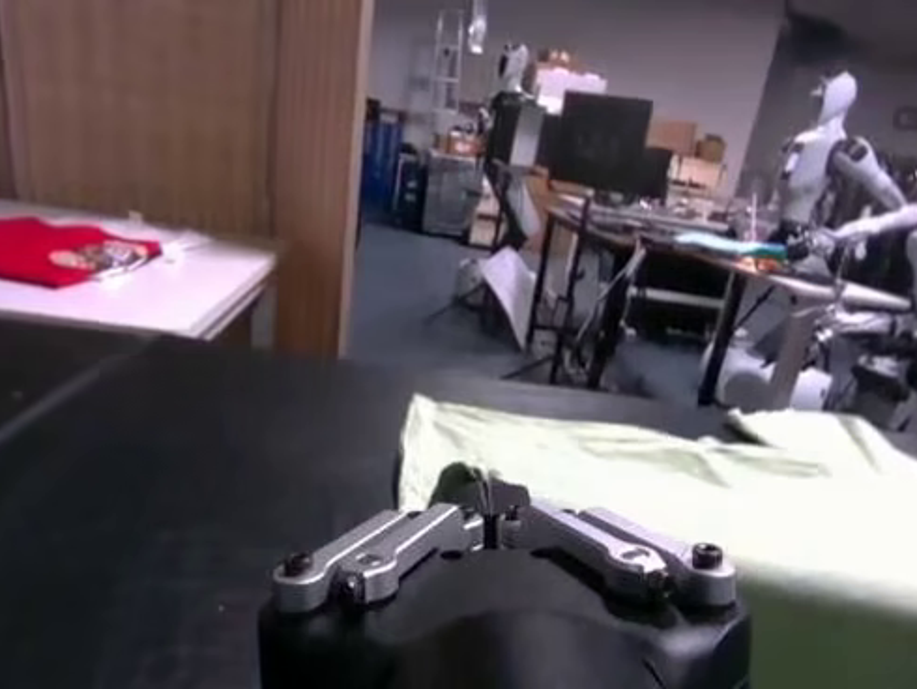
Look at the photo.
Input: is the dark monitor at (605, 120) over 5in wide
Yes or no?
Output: Yes.
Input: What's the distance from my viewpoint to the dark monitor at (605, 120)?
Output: 215.2cm.
